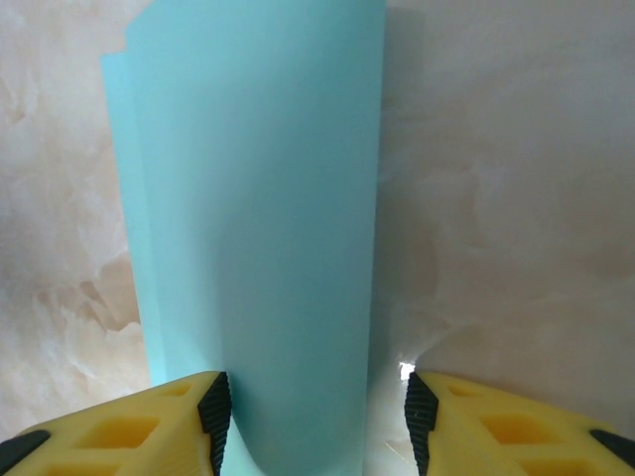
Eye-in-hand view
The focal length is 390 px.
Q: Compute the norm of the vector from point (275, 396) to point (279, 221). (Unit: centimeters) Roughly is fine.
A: Around 5 cm
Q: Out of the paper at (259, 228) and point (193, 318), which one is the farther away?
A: Point (193, 318)
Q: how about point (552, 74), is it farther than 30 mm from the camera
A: Yes
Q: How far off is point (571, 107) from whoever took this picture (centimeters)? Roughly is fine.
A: Around 7 cm
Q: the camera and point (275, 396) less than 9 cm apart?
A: No
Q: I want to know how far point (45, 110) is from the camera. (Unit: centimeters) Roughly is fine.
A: Around 14 cm
